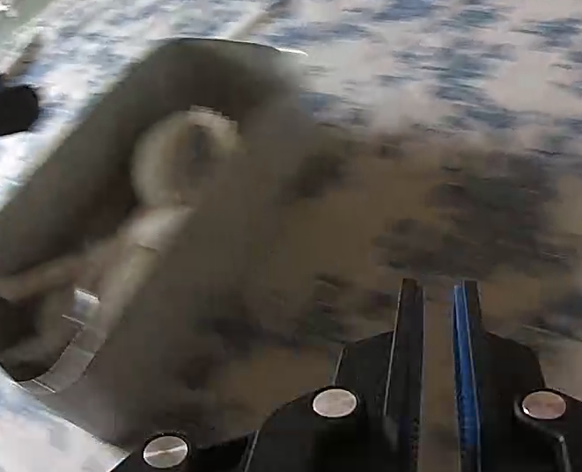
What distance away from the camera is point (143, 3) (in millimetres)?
513

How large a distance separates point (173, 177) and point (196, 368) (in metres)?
0.100

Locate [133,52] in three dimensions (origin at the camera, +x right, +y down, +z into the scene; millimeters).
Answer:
(-145, -153, 444)

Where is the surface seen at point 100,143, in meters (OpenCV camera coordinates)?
(-0.114, -0.050, 0.304)

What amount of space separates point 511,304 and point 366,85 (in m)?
0.170

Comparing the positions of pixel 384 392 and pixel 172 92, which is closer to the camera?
pixel 384 392

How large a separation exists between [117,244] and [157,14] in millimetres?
306

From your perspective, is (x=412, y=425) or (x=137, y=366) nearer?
(x=412, y=425)

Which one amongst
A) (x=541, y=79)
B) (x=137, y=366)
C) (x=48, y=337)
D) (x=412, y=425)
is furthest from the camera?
(x=541, y=79)

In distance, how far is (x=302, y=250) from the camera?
256 mm

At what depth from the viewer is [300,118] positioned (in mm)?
261

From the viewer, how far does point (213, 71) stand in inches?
12.53

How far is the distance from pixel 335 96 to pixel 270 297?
0.139 meters

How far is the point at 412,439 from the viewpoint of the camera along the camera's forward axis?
79 millimetres

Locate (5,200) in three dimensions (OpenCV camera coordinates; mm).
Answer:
(-155, -13, 262)

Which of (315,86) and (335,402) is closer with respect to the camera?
(335,402)

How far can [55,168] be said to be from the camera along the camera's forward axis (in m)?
0.283

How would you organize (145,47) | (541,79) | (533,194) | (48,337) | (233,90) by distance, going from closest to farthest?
(533,194), (48,337), (541,79), (233,90), (145,47)

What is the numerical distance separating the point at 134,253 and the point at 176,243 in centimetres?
5.2

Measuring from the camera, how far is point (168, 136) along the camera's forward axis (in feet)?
0.940

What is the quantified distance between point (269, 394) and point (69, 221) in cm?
16.1

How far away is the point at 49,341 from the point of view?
0.253m

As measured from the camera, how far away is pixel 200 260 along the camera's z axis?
0.746 feet
